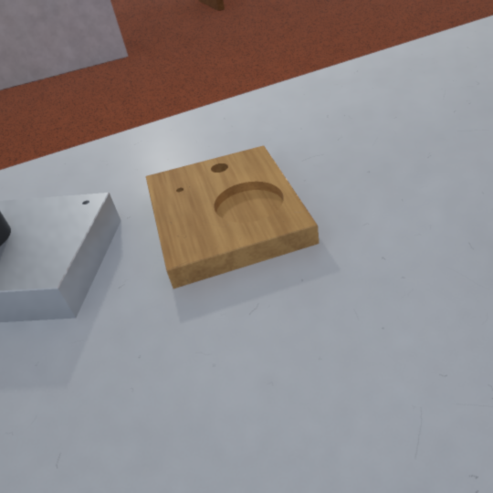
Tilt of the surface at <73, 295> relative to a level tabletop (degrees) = 90
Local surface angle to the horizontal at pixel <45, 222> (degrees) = 0
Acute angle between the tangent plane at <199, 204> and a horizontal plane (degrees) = 0
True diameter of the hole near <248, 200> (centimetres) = 4.0
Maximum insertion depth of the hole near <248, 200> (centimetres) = 0.6
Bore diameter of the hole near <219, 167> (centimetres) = 1.1
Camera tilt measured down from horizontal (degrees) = 40
